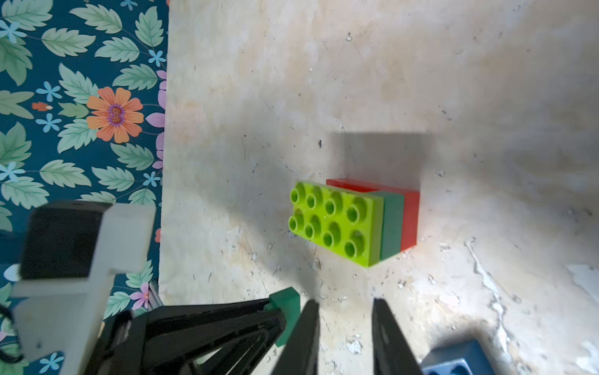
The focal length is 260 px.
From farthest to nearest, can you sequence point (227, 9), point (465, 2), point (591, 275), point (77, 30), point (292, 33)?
point (77, 30), point (227, 9), point (292, 33), point (465, 2), point (591, 275)

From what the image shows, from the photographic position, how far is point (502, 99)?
0.370 ft

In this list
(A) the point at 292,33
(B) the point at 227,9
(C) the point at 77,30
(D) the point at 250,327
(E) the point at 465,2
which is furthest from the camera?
(C) the point at 77,30

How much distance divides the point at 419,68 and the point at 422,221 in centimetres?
8.7

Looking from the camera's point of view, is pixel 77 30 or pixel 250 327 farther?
pixel 77 30

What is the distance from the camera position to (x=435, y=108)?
0.14 metres

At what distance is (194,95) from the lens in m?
0.45

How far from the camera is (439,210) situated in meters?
0.14

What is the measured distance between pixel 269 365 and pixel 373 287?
4.77 inches

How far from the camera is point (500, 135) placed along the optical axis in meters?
0.12

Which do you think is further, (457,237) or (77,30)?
(77,30)

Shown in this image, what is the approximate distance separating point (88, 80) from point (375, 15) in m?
0.61

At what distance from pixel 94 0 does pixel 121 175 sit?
0.32 metres

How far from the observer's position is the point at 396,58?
0.515ft

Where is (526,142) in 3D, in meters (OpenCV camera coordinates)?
(0.106, -0.019, 0.107)

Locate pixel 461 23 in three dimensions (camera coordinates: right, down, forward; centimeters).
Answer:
(8.9, -8.3, 12.5)

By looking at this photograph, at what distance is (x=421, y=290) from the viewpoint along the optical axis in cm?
15.3

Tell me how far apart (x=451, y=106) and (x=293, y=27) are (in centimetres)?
17.2

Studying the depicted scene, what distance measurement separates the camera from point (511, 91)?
110 millimetres

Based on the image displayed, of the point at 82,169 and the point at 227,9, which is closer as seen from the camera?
the point at 227,9

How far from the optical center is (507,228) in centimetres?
11.6

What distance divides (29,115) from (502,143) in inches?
28.44

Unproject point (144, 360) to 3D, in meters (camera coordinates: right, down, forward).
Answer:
(-0.078, 0.082, 0.156)
